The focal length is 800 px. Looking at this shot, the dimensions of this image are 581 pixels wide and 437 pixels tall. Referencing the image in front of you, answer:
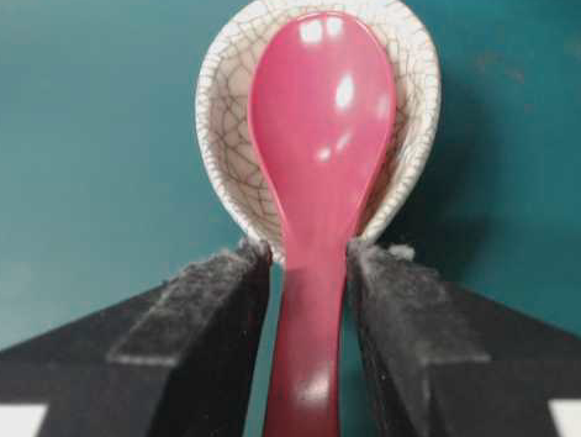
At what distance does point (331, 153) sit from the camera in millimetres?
199

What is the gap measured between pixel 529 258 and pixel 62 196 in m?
0.132

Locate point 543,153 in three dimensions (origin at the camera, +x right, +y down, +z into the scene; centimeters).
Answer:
(6.9, -1.8, 21.6)

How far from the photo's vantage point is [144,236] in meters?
0.222

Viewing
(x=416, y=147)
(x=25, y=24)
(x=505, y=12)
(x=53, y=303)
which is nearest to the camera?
(x=416, y=147)

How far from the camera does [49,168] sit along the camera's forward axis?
0.790ft

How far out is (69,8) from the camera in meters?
0.278

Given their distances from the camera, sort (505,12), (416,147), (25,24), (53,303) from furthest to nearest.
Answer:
(25,24), (505,12), (53,303), (416,147)

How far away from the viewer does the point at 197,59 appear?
25.5 cm

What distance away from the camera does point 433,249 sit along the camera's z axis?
205mm

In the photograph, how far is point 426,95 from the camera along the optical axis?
19.6 cm

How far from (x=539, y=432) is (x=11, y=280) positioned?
0.175 meters

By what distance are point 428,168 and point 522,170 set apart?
0.082 feet

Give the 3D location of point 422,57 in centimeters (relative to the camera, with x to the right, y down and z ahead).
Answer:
(3.3, -4.0, 20.1)

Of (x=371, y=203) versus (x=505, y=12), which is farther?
(x=505, y=12)

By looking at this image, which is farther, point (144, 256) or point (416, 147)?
point (144, 256)

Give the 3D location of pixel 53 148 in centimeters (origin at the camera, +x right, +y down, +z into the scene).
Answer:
(-7.1, -2.1, 24.5)

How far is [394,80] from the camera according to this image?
7.99 inches

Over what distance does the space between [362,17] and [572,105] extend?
64mm

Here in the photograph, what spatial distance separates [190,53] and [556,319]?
140 mm

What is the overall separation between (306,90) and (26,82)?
10.3 centimetres

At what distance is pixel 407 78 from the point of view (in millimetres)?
206
